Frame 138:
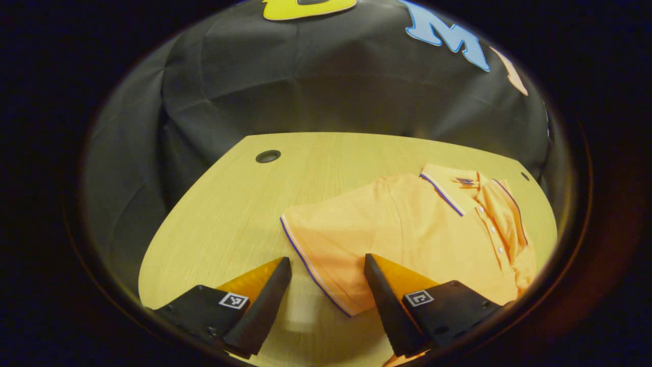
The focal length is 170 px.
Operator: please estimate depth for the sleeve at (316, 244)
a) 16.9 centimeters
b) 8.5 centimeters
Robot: a)
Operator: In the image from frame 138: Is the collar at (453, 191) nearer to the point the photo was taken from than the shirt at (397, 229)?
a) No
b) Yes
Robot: a)
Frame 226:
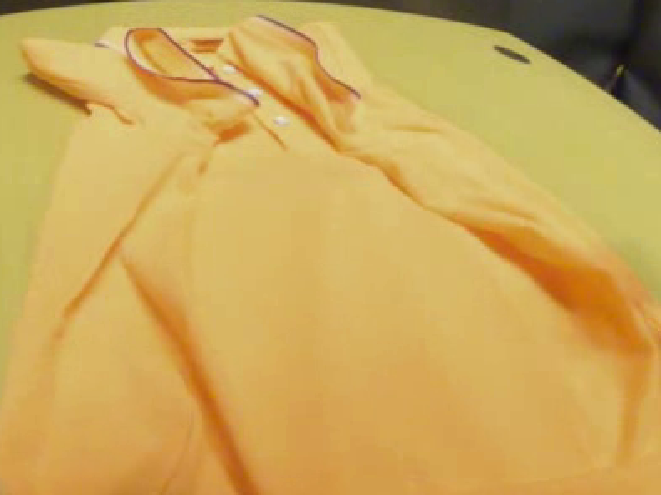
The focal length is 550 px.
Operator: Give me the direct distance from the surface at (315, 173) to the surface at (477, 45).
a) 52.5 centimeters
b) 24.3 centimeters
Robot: a)
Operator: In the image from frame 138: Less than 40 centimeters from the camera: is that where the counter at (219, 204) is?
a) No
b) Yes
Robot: b)
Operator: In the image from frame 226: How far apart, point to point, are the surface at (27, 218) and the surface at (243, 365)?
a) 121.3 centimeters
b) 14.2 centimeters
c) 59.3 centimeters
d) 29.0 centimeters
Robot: b)
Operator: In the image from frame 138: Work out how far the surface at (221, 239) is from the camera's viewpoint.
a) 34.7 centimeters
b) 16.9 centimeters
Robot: b)
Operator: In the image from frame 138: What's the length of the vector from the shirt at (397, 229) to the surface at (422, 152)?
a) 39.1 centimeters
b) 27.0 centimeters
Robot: b)
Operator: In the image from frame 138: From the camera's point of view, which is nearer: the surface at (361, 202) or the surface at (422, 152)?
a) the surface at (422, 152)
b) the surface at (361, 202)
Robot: b)
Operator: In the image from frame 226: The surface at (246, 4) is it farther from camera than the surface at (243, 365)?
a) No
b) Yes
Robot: b)
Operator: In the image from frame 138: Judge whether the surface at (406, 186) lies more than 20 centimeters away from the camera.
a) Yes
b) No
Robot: a)
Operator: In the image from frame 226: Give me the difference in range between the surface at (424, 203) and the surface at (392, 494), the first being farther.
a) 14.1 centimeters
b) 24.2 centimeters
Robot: a)
